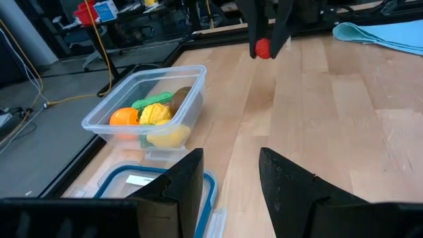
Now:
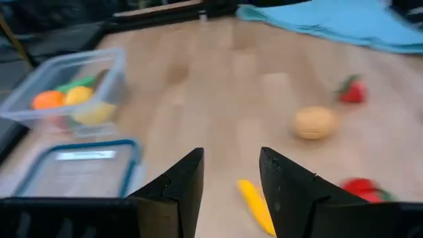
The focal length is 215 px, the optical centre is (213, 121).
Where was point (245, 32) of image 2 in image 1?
[343, 54]
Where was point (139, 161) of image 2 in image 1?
[215, 206]
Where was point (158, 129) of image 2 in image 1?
[238, 165]
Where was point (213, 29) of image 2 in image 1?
[299, 49]
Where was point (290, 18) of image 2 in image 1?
[410, 39]
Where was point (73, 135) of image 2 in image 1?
[143, 156]
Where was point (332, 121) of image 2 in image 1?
out of view
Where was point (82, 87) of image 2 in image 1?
[159, 104]
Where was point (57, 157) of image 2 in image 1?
[125, 179]
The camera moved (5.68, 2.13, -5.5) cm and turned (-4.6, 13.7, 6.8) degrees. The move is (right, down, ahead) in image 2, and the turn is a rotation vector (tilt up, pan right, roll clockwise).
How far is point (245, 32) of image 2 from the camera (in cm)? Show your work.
In image 1: (343, 54)
Lens distortion: small
Corrected for the turn = (343, 54) rotated by (4.6, -13.7, -6.8) degrees = (275, 31)
Shift in x = 275 - 245 = 30 px
Pixels from centre = 275 - 213 = 62 px
Depth = (focal length * move right - pixels from centre * move ahead) / shift = (215 * 5.68 - 62 * (-5.5)) / 30 = (1221.2 - (-341)) / 30 = 1562.2 / 30 = 52.1 cm
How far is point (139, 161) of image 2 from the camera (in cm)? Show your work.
In image 1: (215, 206)
Lens distortion: small
Corrected for the turn = (215, 206) rotated by (4.6, -13.7, -6.8) degrees = (173, 190)
Shift in x = 173 - 139 = 34 px
Pixels from centre = 173 - 213 = -40 px
Depth = (focal length * move right - pixels from centre * move ahead) / shift = (215 * 5.68 - (-40) * (-5.5)) / 34 = (1221.2 - 220) / 34 = 1001.2 / 34 = 29.4 cm
